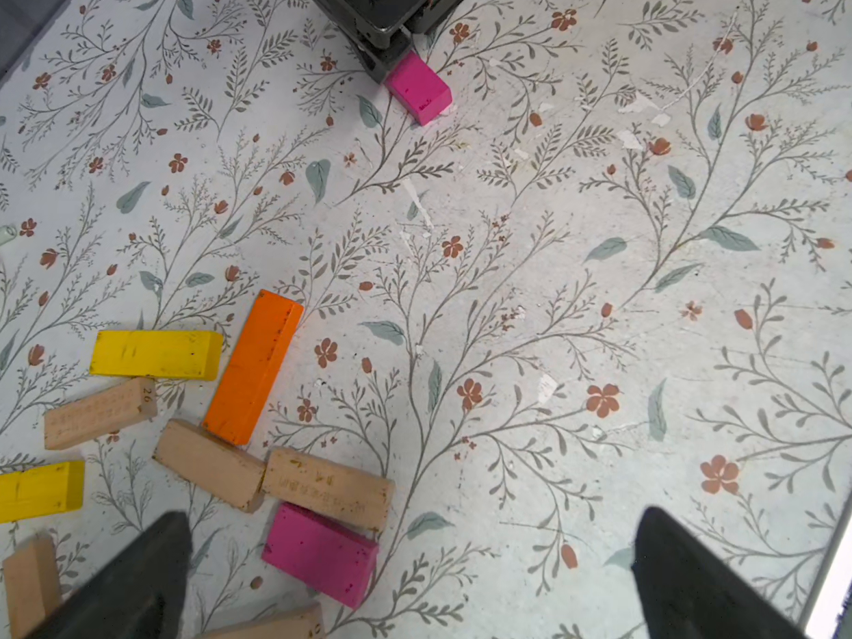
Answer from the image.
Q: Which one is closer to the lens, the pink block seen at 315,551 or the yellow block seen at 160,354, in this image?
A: the pink block
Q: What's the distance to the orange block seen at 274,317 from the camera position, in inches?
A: roughly 11.7 inches
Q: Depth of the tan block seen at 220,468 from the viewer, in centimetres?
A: roughly 27.7 centimetres
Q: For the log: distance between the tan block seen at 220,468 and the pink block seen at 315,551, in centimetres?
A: roughly 7.4 centimetres
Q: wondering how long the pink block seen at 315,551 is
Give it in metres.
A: roughly 0.061 metres
